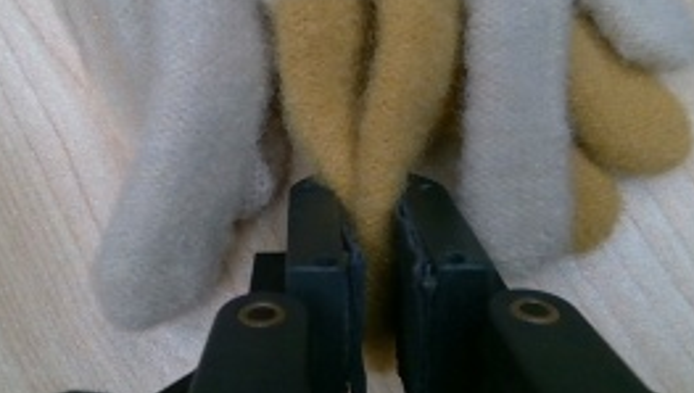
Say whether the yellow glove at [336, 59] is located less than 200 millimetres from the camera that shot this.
yes
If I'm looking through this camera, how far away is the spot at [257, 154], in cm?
The camera is 9.0 centimetres from the spot at [257, 154].
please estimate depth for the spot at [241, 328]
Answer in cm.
6.5 centimetres from the camera.
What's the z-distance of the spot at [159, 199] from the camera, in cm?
Roughly 8.4 centimetres.
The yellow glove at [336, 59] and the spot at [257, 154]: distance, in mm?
My estimate is 20 millimetres.
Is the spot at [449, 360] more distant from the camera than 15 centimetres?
no
